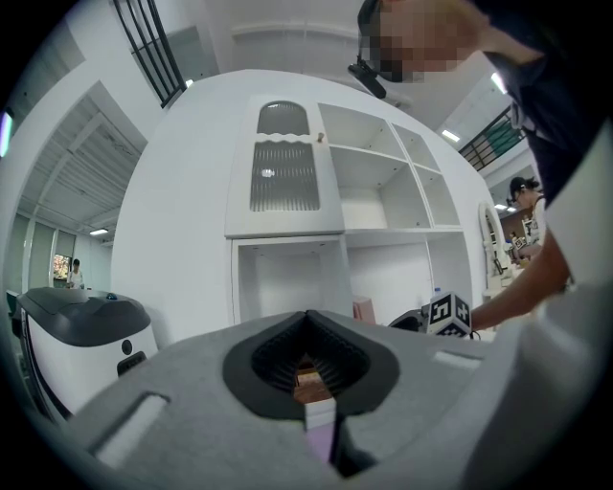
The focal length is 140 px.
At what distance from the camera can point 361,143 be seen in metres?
0.736

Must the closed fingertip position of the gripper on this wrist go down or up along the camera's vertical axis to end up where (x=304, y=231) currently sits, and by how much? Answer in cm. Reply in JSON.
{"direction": "up", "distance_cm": 8.0}

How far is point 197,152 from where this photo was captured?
0.653m

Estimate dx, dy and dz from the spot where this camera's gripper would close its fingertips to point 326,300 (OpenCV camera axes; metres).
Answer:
(0.064, 0.167, 0.404)

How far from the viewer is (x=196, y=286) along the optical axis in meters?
0.519

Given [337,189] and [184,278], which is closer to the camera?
[337,189]

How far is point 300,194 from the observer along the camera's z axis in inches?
14.35

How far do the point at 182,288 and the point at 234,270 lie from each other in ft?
1.525

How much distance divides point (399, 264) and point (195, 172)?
3.947 feet

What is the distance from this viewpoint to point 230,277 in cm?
30.4

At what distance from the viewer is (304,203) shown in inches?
14.18

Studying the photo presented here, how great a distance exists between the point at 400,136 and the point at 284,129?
0.717 m

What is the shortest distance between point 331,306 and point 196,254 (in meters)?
0.595

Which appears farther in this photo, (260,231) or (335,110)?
(335,110)

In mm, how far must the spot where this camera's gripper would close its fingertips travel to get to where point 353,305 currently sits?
272

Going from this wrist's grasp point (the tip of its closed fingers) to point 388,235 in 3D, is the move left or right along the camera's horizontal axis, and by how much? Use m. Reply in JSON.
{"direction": "right", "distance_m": 0.269}

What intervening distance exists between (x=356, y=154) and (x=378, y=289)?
0.605 metres

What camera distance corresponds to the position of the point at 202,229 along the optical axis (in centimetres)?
56.8

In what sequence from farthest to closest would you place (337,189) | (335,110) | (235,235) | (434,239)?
1. (434,239)
2. (335,110)
3. (337,189)
4. (235,235)

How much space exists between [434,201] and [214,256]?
1149mm

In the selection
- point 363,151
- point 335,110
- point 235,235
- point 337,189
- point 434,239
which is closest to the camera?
point 235,235

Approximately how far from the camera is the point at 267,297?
0.532m

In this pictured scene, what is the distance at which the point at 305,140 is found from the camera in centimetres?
41.1

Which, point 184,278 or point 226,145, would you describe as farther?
point 226,145

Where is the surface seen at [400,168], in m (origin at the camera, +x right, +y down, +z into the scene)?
(0.431, -0.337, 0.554)

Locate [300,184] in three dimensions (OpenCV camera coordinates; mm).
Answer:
(-17, -156, 372)

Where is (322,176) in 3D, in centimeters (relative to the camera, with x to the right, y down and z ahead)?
(4.4, -18.6, 38.7)
